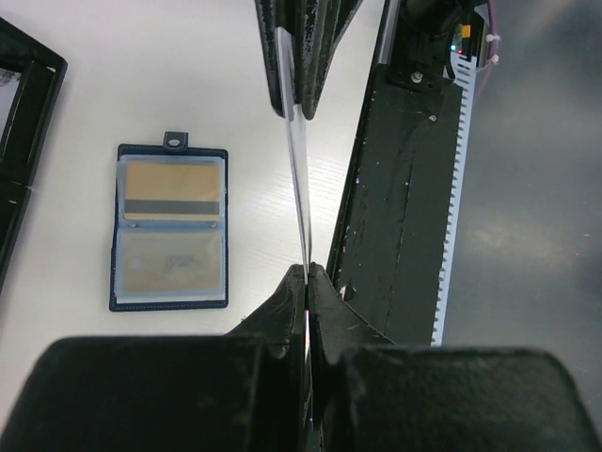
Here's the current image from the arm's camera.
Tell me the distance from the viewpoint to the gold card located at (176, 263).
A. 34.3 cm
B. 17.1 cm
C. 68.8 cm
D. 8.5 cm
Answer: A
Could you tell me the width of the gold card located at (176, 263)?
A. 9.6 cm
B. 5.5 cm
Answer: B
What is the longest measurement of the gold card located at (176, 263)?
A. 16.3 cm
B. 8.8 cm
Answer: B
